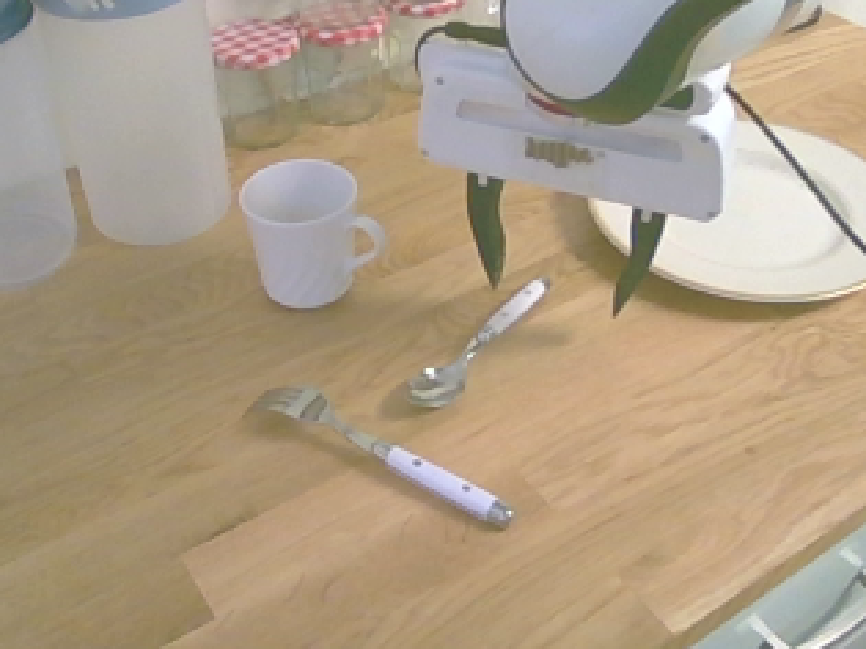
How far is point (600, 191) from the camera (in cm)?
67.2
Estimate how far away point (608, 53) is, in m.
0.459
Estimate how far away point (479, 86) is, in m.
0.665
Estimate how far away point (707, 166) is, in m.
0.626
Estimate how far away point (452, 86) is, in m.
0.673
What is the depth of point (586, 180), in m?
0.671
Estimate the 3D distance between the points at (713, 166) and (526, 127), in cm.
11.6
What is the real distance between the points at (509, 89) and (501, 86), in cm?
0.5
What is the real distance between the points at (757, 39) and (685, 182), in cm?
14.4
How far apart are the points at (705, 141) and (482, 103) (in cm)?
14.0
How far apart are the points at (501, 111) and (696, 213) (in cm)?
13.4
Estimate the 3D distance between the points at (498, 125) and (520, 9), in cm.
19.7
